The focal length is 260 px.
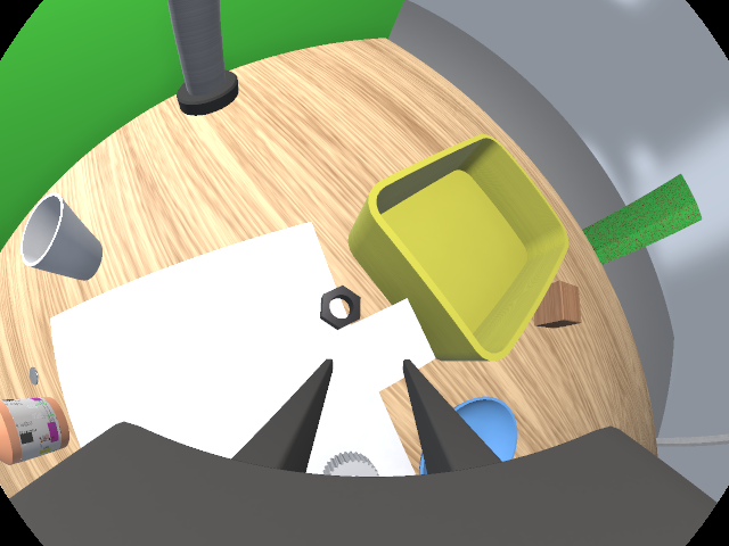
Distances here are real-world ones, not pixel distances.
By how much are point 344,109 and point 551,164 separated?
2.431 m

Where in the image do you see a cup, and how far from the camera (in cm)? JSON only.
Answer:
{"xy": [79, 241], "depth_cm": 13.5}

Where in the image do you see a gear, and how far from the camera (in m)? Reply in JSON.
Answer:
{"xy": [350, 465], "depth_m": 0.173}

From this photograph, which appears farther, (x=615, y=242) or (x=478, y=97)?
(x=478, y=97)

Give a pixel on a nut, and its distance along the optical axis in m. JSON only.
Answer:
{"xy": [351, 303], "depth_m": 0.224}

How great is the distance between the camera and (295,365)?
0.556ft

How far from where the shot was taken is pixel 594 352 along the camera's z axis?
321 mm

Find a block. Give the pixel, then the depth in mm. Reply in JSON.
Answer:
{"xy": [358, 357], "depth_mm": 182}

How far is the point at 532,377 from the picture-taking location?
27.0 cm

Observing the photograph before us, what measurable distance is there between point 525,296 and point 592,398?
307 millimetres

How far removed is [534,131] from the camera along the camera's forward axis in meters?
1.945

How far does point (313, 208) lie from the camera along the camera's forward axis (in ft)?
0.843

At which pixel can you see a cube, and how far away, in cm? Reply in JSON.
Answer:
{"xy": [559, 306], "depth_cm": 25.6}

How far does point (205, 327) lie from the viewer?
195mm

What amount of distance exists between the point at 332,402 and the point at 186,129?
0.350m

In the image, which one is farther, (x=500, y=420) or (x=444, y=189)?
(x=444, y=189)

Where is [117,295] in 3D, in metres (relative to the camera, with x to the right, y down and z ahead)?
(-0.239, 0.022, 0.174)

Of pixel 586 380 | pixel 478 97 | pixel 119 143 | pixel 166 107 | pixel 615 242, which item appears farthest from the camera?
pixel 478 97

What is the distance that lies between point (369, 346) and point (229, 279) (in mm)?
135

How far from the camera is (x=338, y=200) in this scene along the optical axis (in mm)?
267

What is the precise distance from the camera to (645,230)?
617 mm

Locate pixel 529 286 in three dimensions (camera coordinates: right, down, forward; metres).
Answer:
(0.180, 0.014, 0.248)

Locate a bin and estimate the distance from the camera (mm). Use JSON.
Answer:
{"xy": [463, 247], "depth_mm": 289}
